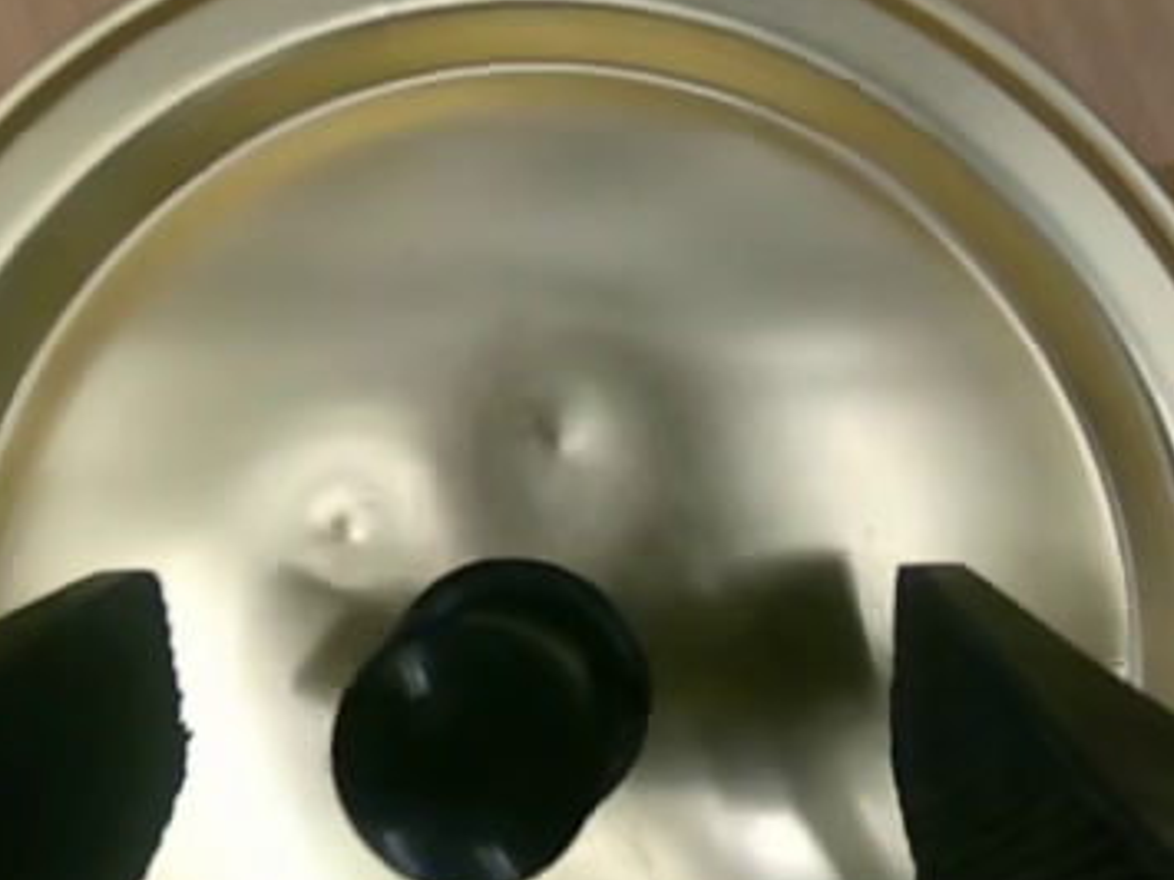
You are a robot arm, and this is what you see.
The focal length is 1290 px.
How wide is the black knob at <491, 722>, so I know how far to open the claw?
I'd put it at 32 millimeters.
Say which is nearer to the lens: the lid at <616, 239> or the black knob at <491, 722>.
The black knob is closer to the camera.
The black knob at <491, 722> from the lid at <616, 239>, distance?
roughly 59 millimeters
